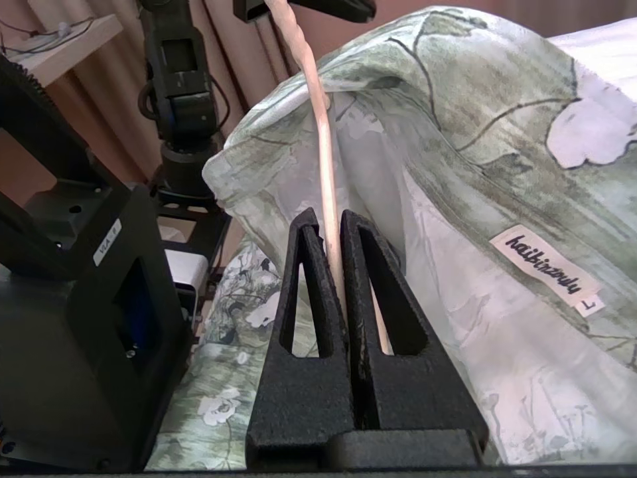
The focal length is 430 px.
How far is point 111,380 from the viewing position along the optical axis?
334 millimetres

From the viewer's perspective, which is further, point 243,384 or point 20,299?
point 243,384

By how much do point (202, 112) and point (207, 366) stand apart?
34.2 cm

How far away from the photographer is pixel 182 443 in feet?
1.203

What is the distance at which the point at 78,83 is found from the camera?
4.384 feet

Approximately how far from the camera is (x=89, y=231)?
0.284 m

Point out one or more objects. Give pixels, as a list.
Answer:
- wire [327, 172]

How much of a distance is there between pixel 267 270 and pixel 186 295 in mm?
125

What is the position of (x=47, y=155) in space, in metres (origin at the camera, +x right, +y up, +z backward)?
(-0.194, 0.060, -0.298)

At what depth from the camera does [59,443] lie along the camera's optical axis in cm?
37.7

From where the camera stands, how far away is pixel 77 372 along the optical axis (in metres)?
0.302

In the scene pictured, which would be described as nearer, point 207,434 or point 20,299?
point 20,299

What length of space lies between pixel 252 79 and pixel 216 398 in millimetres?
1152

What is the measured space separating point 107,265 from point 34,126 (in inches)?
4.18

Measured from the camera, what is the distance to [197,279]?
1.811 ft

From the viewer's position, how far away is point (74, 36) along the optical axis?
1.198 meters

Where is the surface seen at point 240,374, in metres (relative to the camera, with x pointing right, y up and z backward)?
(-0.074, -0.128, -0.402)

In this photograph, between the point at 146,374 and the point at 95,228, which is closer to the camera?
the point at 95,228
